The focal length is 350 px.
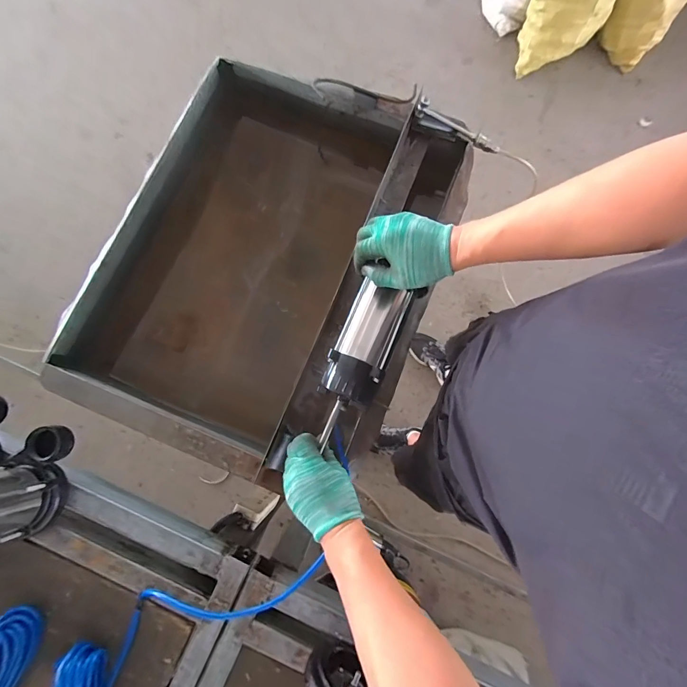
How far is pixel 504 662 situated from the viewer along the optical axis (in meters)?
1.175

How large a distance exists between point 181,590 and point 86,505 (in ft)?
0.696

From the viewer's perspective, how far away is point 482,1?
172.3 cm

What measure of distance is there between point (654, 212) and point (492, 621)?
1.490 metres

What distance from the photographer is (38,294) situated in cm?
150.4

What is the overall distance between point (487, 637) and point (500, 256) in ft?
4.742

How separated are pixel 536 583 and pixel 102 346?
0.812 meters

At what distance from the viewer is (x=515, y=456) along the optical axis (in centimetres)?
29.7

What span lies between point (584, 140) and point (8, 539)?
2281 mm

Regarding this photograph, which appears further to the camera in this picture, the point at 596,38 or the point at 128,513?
the point at 596,38

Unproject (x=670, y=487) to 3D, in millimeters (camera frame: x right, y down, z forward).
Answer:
(150, 66, 159)

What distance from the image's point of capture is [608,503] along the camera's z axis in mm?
181

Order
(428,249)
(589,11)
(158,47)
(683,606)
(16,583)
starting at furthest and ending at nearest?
1. (158,47)
2. (589,11)
3. (16,583)
4. (428,249)
5. (683,606)

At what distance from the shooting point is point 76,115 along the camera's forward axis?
5.289 ft

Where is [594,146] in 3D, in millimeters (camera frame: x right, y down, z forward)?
(1157, -907, 1596)

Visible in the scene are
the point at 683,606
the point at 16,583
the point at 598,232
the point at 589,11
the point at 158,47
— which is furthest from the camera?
the point at 158,47

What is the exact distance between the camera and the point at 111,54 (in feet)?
5.107

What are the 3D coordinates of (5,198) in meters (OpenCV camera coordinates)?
(-1.660, -0.713, 1.701)

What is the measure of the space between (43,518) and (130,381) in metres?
0.274

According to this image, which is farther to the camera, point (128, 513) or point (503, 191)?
point (503, 191)

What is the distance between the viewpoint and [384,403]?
23.37 inches

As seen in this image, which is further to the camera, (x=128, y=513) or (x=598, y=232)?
(x=128, y=513)

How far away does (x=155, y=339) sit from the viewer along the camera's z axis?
775 millimetres
